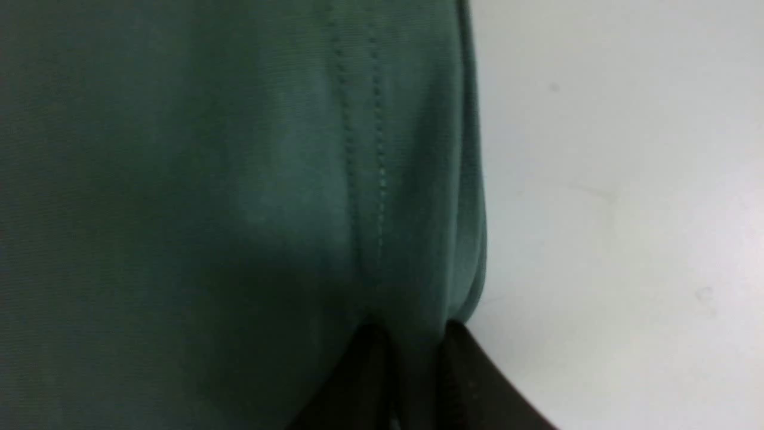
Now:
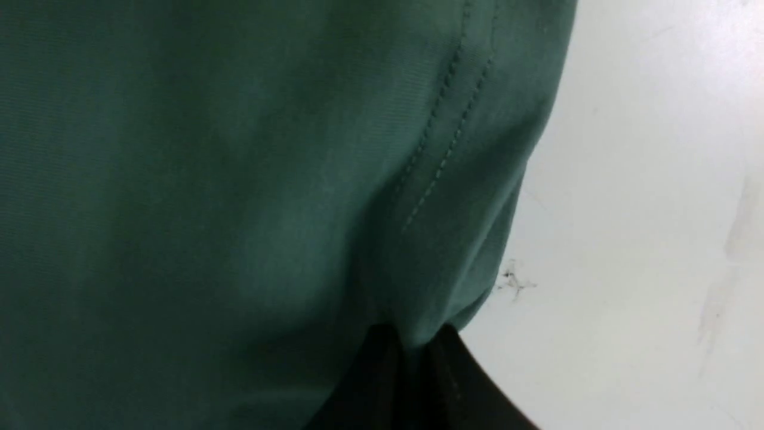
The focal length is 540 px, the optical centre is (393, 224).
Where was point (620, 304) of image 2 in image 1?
out of view
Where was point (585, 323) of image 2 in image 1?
out of view
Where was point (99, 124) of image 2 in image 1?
out of view
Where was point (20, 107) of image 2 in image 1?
out of view
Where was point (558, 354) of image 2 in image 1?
out of view
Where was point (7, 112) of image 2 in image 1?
out of view
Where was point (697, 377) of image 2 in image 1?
out of view
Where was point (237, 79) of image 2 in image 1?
out of view
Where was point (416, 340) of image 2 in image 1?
on the gripper
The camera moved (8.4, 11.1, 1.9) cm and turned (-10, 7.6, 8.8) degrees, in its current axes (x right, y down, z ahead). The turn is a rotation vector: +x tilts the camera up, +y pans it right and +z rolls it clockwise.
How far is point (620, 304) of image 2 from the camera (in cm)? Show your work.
Match in image 1: out of view, so can't triangulate
Depth: about 16.1 cm
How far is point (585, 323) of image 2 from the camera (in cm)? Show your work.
Match in image 1: out of view, so can't triangulate
Depth: about 16.3 cm
